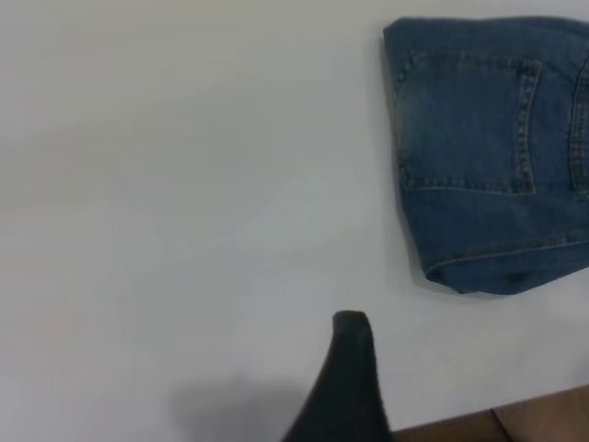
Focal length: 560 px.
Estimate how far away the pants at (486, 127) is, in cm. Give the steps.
True span ≈ 23.4 cm
Endpoints: (486, 19), (486, 292)
Span in the image = 292 - 19 = 273 px
Depth = focal length · true span / span in the image = 560 · 23.4 / 273 = 48.0 cm
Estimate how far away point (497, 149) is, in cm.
47.8
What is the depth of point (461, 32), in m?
0.486
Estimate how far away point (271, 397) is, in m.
0.441
